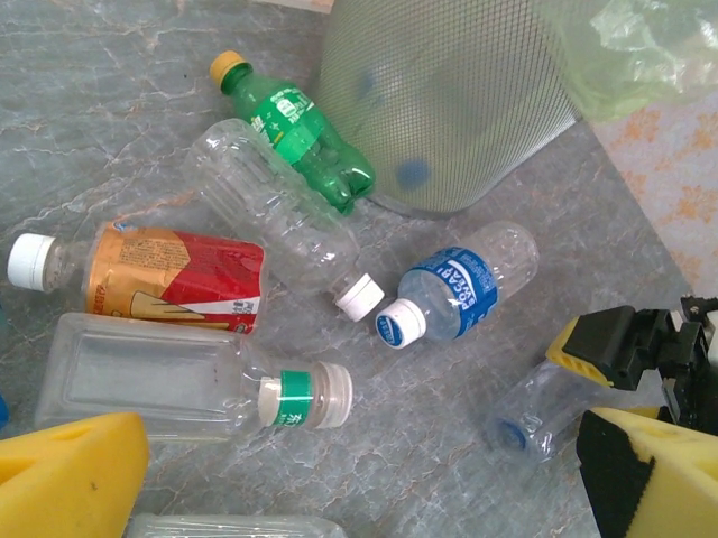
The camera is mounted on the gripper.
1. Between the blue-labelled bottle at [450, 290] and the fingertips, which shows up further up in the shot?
the blue-labelled bottle at [450, 290]
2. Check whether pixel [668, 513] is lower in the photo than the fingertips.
yes
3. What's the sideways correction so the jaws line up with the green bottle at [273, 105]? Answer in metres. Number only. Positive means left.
0.066
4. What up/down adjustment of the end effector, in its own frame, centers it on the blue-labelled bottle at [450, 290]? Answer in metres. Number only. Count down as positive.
0.076
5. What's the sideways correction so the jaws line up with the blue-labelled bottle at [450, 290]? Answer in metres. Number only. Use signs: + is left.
-0.064
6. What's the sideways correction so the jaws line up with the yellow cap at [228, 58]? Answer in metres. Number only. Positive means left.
0.106
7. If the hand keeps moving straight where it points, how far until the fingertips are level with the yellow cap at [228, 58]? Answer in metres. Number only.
0.319
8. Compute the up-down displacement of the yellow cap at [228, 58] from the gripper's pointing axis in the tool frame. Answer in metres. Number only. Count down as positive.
-0.071
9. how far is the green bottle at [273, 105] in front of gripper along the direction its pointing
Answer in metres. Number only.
0.279
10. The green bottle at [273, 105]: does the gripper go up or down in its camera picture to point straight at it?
up
